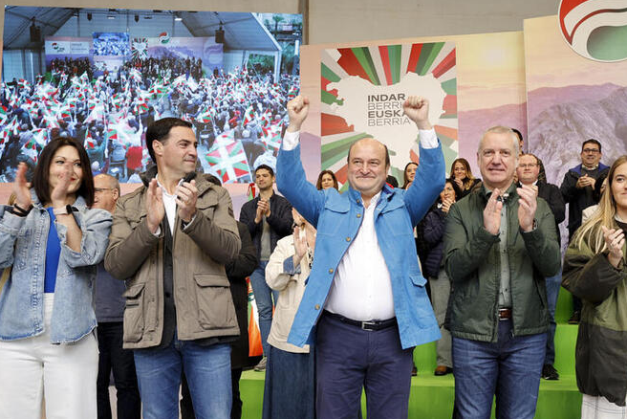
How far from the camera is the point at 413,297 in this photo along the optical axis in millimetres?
2739

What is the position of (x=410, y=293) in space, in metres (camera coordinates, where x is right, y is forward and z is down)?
(0.41, 2.73, 0.35)

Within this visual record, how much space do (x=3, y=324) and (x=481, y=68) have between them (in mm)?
6344

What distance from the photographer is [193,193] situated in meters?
2.55

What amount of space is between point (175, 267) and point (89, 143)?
6.49m

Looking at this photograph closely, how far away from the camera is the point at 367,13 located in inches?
365

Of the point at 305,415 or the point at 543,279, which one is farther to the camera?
the point at 305,415

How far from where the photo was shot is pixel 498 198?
261 centimetres

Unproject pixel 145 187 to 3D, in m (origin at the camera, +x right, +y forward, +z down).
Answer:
(-0.70, 2.80, -0.09)

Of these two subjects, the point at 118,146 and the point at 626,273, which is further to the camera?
the point at 118,146

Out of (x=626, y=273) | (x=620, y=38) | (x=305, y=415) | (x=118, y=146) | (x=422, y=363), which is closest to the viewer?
(x=626, y=273)

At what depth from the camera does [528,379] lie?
9.08ft

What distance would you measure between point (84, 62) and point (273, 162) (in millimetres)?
2794

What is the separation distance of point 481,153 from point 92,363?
1856 millimetres

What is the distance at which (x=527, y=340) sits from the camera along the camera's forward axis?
278cm

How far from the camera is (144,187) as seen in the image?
9.16 ft

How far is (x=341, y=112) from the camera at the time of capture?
26.9 feet

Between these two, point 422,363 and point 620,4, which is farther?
point 620,4

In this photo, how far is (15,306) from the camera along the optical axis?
8.53 feet

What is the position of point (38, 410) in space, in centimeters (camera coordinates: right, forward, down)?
(-107, 263, 79)

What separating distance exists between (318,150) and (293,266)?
447cm

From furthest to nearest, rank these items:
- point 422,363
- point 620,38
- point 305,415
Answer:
1. point 620,38
2. point 422,363
3. point 305,415

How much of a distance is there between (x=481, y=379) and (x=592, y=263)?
0.69m
